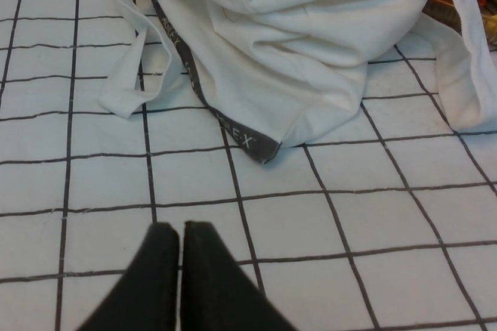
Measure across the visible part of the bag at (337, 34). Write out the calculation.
Real size ~ 21.5 cm
Opposite edges: (136, 34), (485, 34)
Apparent size = 485 - 136 = 349 px
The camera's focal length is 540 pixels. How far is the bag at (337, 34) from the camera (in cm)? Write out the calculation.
Distance from the camera = focal length * real size / apparent size = 540 * 21.5 / 349 = 33.3 cm
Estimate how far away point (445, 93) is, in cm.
34.7
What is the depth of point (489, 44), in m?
0.39
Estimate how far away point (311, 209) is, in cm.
28.6
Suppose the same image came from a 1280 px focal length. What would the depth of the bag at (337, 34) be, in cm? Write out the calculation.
Distance from the camera = focal length * real size / apparent size = 1280 * 21.5 / 349 = 78.9 cm
